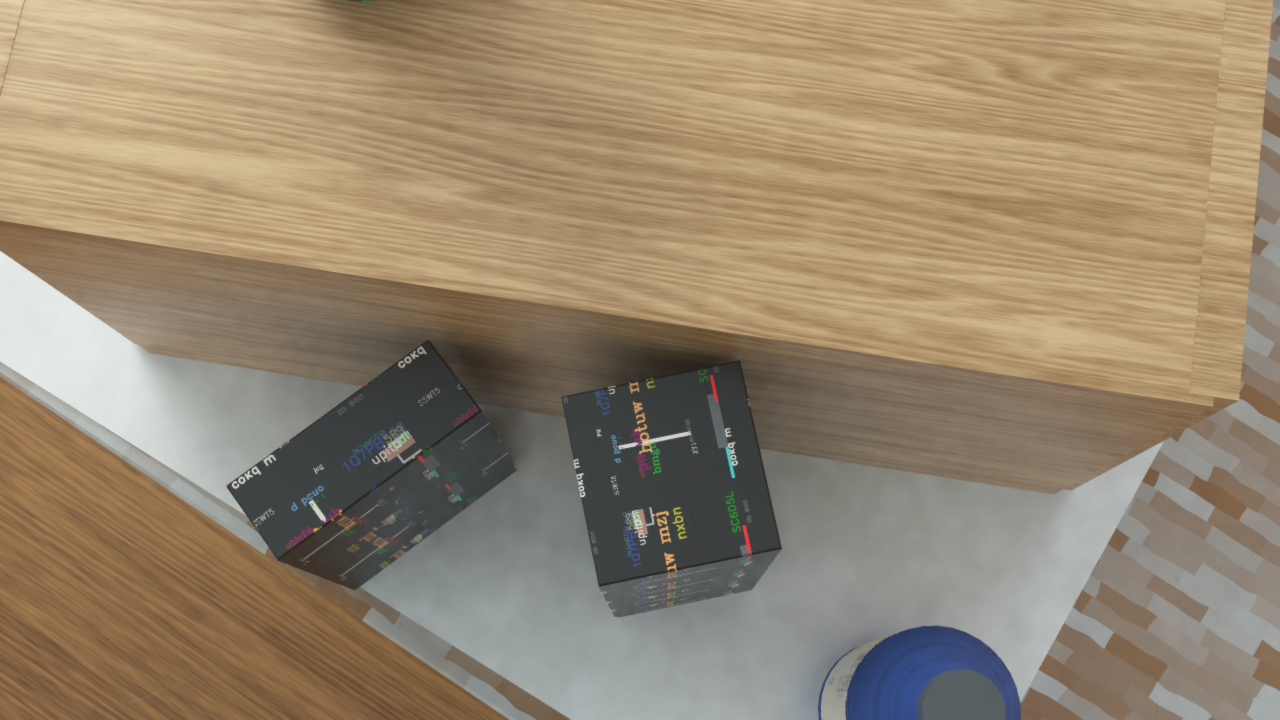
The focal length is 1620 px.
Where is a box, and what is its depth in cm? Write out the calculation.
Pixel: (672, 488)
Edge pixels: (583, 508), (764, 470)
Size in pixels = sqrt((764 - 583)^2 + (508 - 470)^2) = 185 px
Physical size ≈ 6.8 cm
Distance from the camera = focal length * physical size / size in pixels = 1620 * 6.8 / 185 = 59.5 cm
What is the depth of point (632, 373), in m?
0.682
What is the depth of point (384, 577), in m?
0.804
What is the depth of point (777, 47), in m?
0.605
